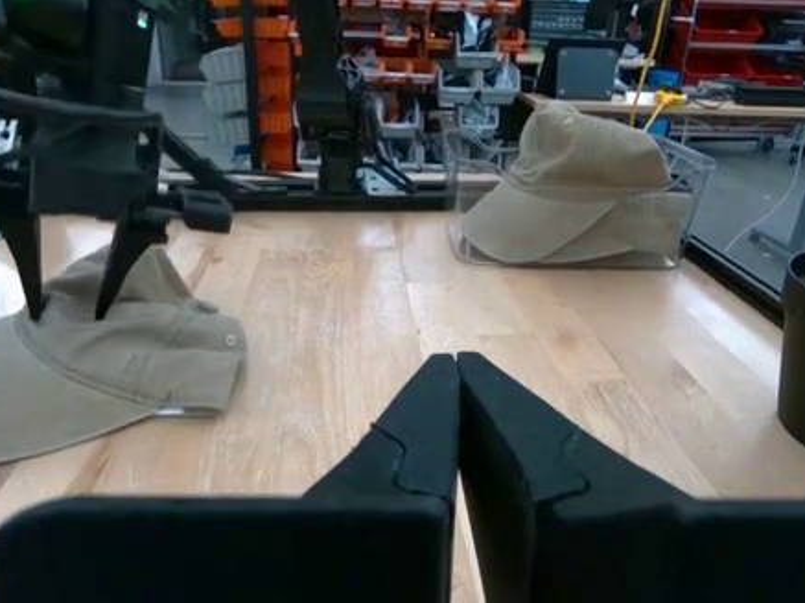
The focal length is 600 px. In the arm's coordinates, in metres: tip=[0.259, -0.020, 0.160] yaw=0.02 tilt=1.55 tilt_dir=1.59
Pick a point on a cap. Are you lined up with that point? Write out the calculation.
Cap: at (43, 382)
Going straight down, the gripper lands: below the image
Gap right in the image ≈ -0.208 m
Gap up in the image ≈ 0.196 m
Image right, in the arm's axes = (cos(yaw), sin(yaw)) = (cos(0.02), sin(0.02)) = (1.000, 0.020)
Image up, in the arm's axes = (-sin(yaw), cos(yaw)) = (-0.020, 1.000)
Move = gap right * image right + gap up * image up = -0.208 * (1.000, 0.020) + 0.196 * (-0.020, 1.000) = (-0.212, 0.192) m
Goal = tip + move = (0.259, -0.020) + (-0.212, 0.192) = (0.047, 0.172) m
Length of the move = sqrt((-0.212)^2 + 0.192^2) = 0.286 m
Lined up (within 0.02 m)? 0.286 >= 0.02, so no
